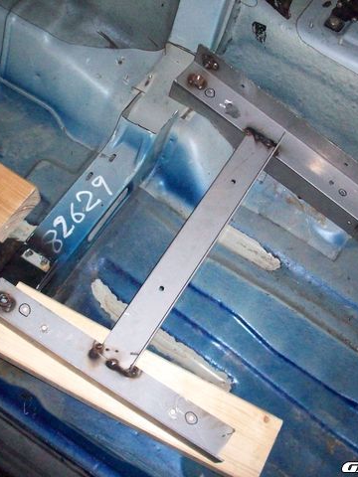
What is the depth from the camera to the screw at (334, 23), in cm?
114.5
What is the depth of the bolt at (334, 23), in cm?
114.5
